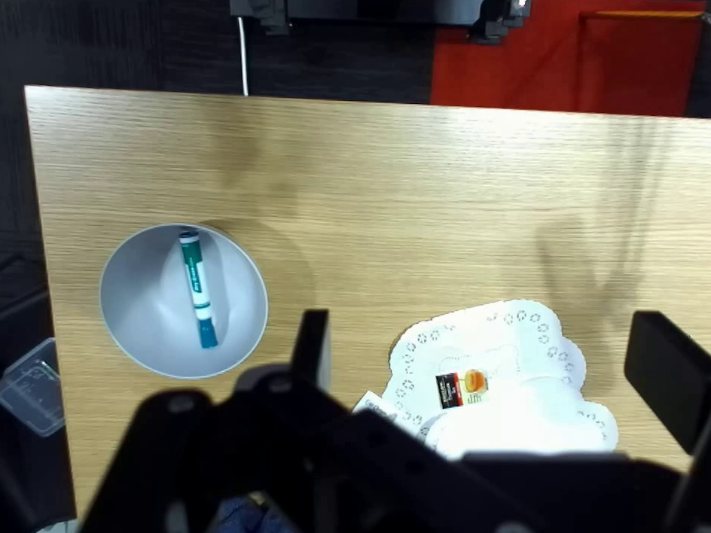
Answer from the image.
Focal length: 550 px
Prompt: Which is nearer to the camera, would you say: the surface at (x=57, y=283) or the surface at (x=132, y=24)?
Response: surface at (x=57, y=283)

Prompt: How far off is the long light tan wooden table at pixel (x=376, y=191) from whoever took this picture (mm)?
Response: 611

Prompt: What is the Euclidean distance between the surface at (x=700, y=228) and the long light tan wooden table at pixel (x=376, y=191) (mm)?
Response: 378

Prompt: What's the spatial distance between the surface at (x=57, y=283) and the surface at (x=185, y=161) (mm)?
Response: 205

